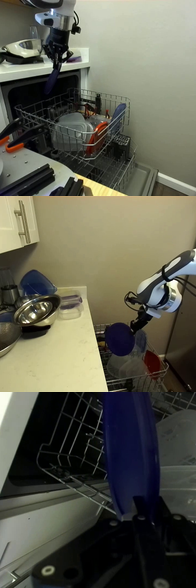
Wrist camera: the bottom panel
Tell me which of pixel column 148, row 412 and pixel column 25, row 469 sits nearer to the lens.
Answer:
pixel column 148, row 412
Report the depth value at pixel column 167, row 452.
Answer:
44.3 cm
Now find how far pixel column 156, row 483 is from pixel column 167, row 452.
Answer:
32.8 cm
distance camera pixel column 156, row 483
Answer:
14.7 cm
